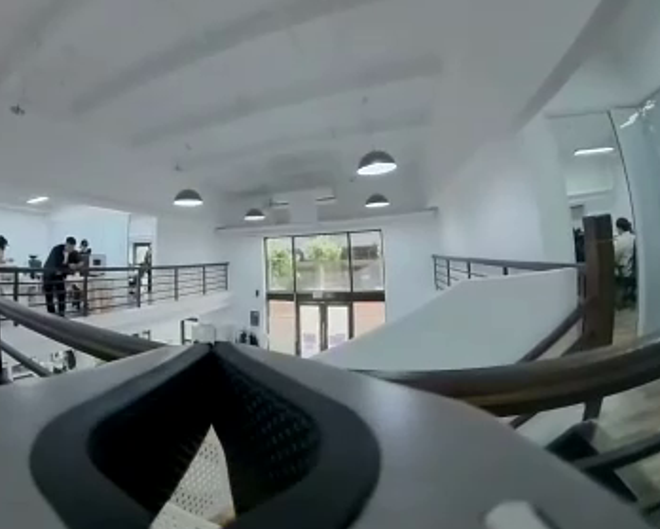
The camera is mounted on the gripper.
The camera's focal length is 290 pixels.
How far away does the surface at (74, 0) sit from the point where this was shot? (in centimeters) 116.4 cm.
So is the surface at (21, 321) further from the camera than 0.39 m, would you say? Yes.
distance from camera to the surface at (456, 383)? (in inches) 19.9 in.
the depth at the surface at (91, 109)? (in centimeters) 288.7 cm.
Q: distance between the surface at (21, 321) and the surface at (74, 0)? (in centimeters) 291.0 cm.
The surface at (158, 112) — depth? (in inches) 138.8 in.
